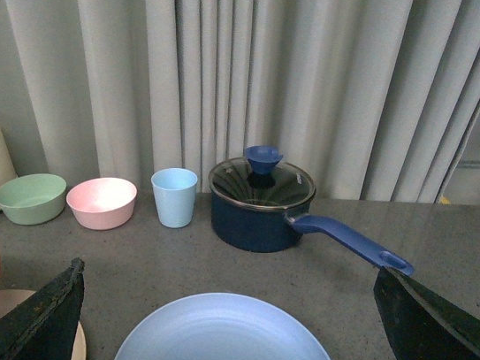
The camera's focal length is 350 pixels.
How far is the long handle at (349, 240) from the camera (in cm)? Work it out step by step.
Actual size: about 15.7 cm
Endpoints: (297, 217), (413, 268)
Size in the image = sqrt((413 - 297)^2 + (268 - 217)^2) = 127 px
Depth = focal length * actual size / size in the image = 350 * 15.7 / 127 = 43.3 cm
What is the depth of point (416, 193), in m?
0.68
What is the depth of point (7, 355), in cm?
6.5
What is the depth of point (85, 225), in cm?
58.3
